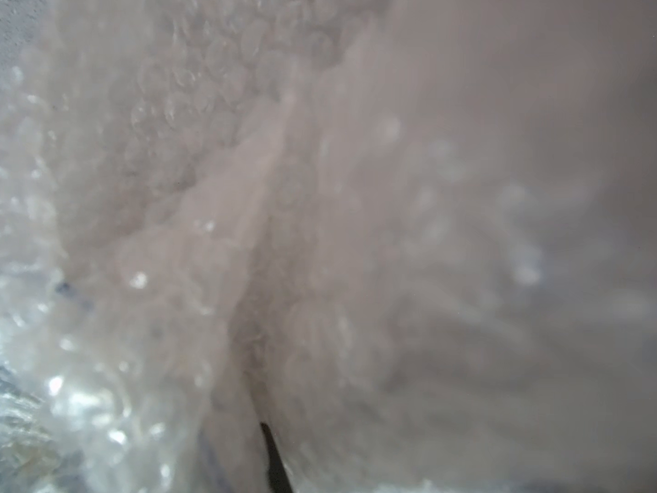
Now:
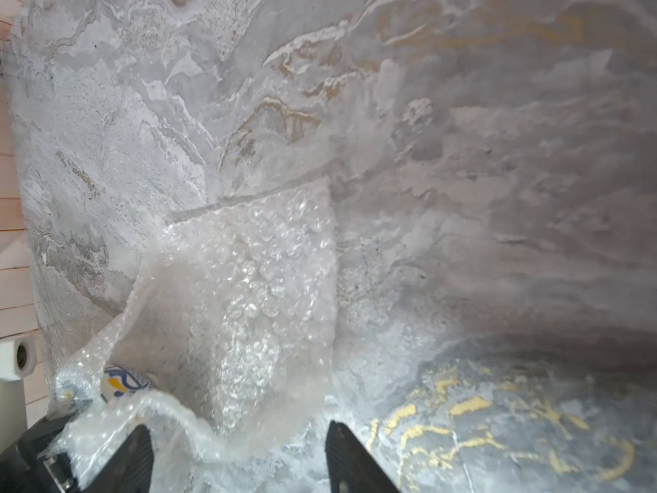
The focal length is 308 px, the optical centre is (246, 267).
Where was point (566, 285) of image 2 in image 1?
out of view
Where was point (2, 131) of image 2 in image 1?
out of view
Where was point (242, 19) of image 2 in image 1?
out of view
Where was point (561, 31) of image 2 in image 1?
out of view
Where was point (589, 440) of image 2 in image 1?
out of view
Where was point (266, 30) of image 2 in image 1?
out of view
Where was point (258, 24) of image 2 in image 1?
out of view
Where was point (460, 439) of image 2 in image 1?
out of view
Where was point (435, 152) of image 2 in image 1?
out of view
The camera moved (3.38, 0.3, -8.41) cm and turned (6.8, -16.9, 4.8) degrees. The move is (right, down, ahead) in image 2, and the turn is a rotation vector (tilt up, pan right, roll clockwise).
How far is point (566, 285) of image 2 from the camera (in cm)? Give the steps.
In image 1: out of view, so can't triangulate
Depth by eye ≈ 9.0 cm
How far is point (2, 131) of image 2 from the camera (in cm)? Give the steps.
In image 1: out of view, so can't triangulate
Depth by eye ≈ 53.0 cm
